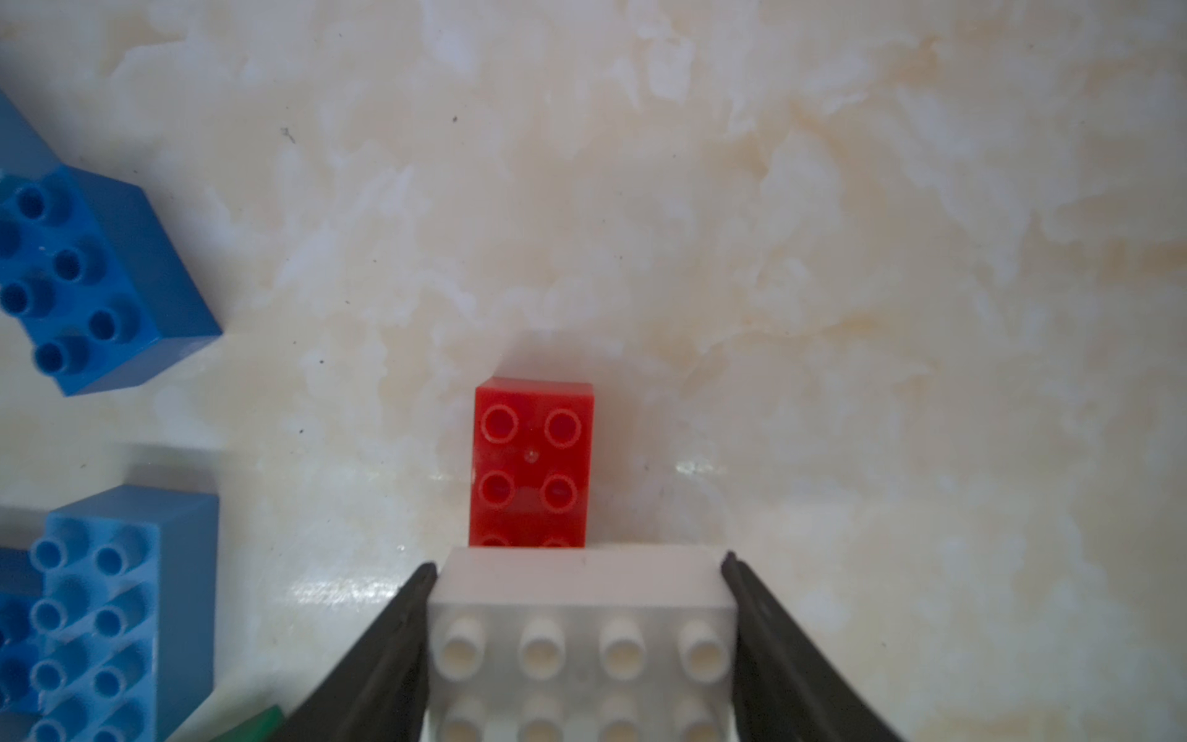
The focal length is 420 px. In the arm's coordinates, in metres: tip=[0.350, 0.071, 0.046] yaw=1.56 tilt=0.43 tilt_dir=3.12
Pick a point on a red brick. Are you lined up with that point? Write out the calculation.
Red brick: at (530, 462)
Where the gripper would land: (583, 596)
Offset right in the picture ≈ -0.014 m
Offset up in the picture ≈ 0.025 m
Picture right, in the arm's axes = (cos(yaw), sin(yaw)) = (cos(1.56), sin(1.56)) = (0.011, 1.000)
Picture up, in the arm's axes = (-sin(yaw), cos(yaw)) = (-1.000, 0.011)
Move = offset right × picture right + offset up × picture up = -0.014 × (0.011, 1.000) + 0.025 × (-1.000, 0.011) = (-0.025, -0.014) m
Target = tip + move = (0.350, 0.071) + (-0.025, -0.014) = (0.325, 0.057) m
Distance to move = √((-0.025)² + (-0.014)²) = 0.029 m
Lined up (within 0.02 m)? 0.029 ≥ 0.02, so no
